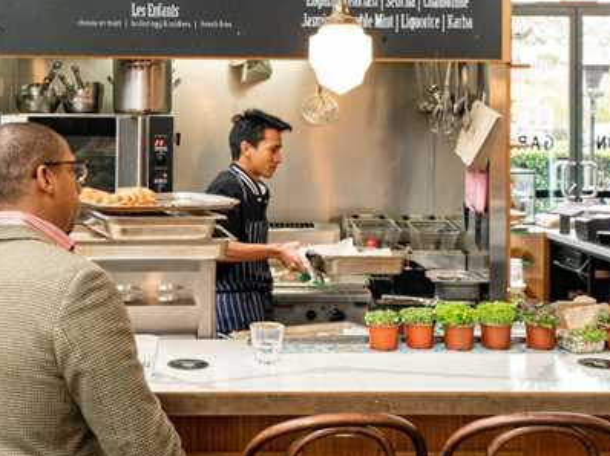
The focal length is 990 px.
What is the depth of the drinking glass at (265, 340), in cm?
273.8
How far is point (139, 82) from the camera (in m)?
5.387
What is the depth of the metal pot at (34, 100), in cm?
544.5
